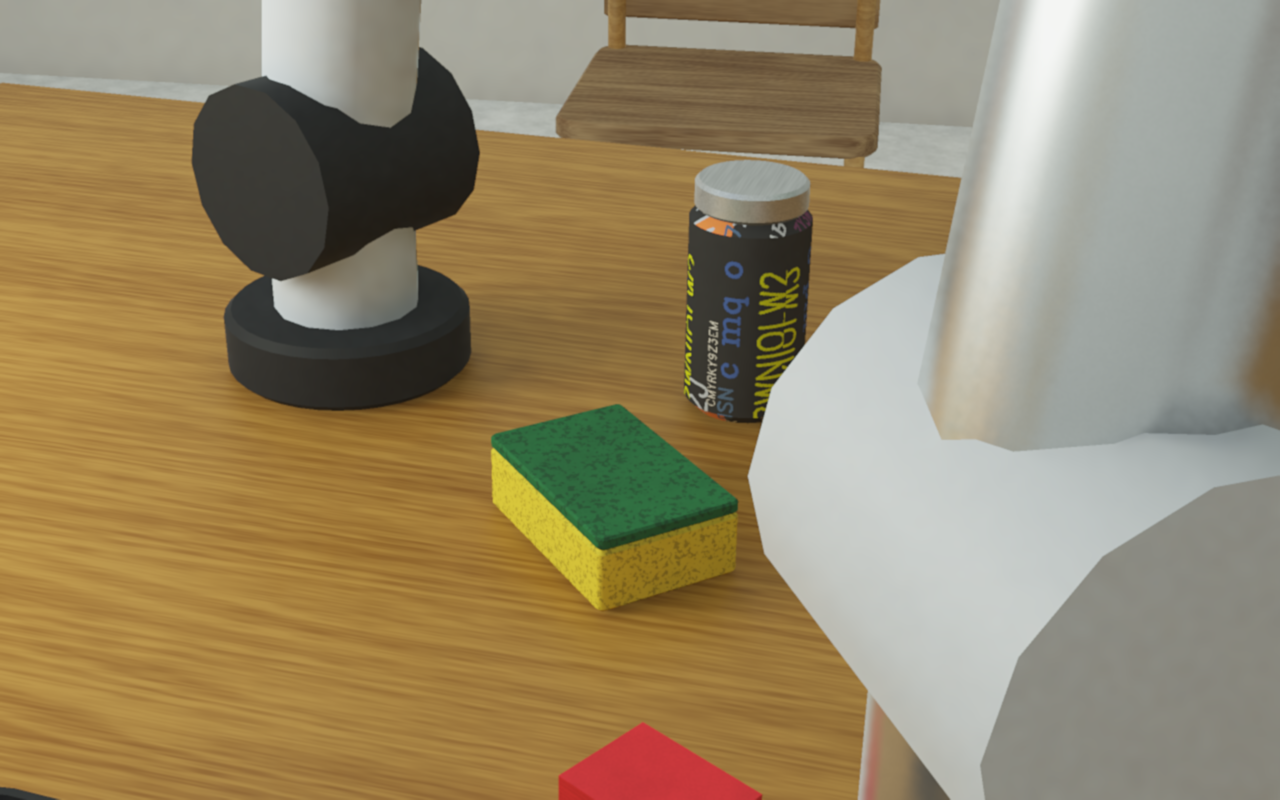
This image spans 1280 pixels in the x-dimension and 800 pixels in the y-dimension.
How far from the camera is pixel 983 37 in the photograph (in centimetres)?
371.6

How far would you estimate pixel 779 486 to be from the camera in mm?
397

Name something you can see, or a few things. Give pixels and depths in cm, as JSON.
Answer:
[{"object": "sponge", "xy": [614, 505], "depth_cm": 71.0}]

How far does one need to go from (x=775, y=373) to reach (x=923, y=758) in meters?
0.50

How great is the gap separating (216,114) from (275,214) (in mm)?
57

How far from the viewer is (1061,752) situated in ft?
1.05

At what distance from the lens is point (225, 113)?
2.703 feet

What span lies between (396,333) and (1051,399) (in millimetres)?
577

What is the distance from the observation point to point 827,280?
1.03 metres

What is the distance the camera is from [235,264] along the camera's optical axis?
3.401ft

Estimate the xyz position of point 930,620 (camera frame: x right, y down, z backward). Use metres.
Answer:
(0.057, 0.044, -0.334)

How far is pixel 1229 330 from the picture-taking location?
31.3cm

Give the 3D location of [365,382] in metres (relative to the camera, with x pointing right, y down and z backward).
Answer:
(-0.139, -0.009, -0.854)

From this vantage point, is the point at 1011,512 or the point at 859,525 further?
the point at 859,525

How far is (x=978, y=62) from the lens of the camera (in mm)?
3742

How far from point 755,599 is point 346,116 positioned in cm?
30.9

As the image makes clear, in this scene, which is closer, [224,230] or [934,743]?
[934,743]
